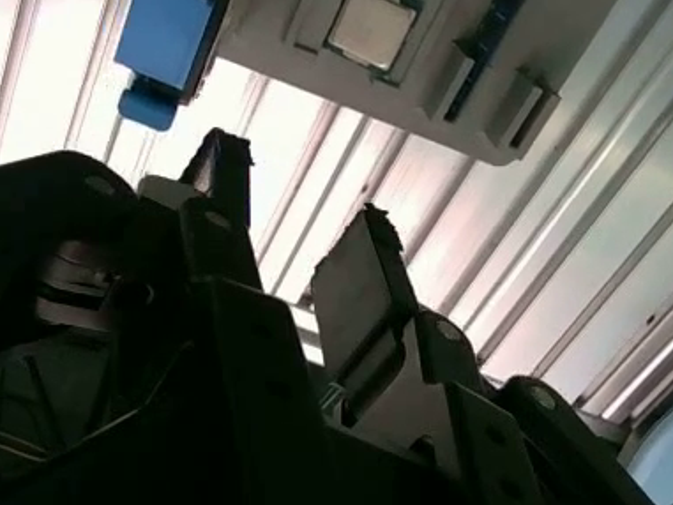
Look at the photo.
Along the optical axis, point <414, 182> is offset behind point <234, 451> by 0.324 metres.
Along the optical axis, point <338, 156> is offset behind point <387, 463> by 0.293 metres.
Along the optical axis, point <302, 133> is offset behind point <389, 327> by 0.246 metres.
